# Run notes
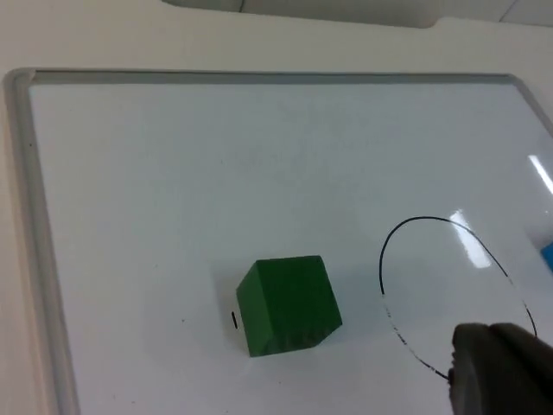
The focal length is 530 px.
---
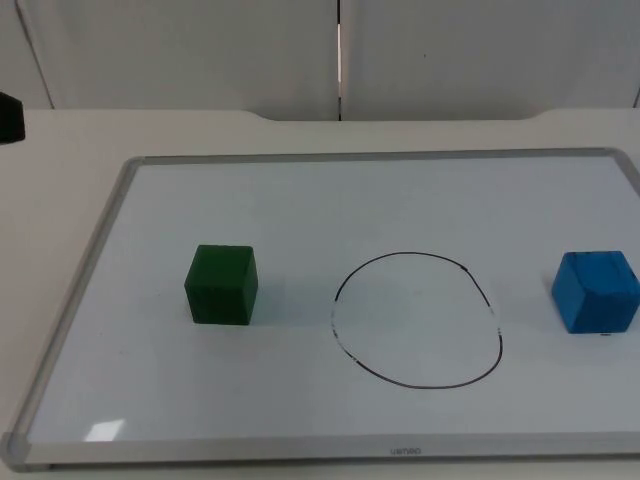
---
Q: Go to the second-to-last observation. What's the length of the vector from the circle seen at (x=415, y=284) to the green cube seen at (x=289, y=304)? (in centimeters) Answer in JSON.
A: {"estimate_cm": 15.7}
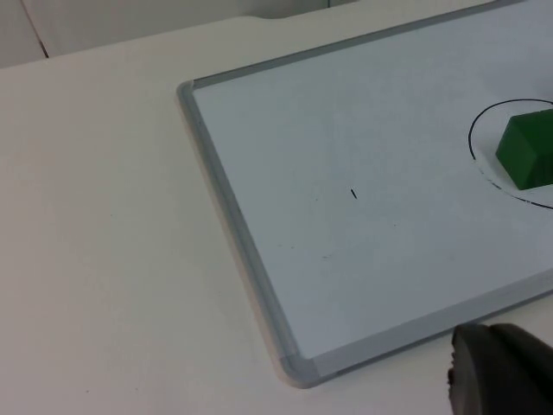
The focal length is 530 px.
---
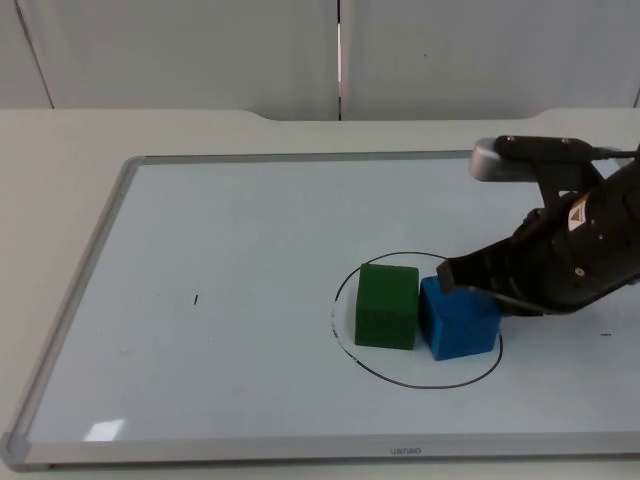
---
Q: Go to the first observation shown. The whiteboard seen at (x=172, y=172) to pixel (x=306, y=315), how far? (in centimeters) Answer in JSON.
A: {"estimate_cm": 17.1}
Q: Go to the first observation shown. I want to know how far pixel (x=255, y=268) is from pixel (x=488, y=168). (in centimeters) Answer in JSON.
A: {"estimate_cm": 33.7}
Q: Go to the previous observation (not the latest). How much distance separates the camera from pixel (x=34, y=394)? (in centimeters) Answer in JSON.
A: {"estimate_cm": 40.2}
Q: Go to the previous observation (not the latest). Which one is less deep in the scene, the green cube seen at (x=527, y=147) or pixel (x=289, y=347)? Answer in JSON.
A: {"estimate": "pixel (x=289, y=347)"}
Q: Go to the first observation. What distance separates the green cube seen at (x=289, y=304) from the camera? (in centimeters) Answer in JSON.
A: {"estimate_cm": 33.1}
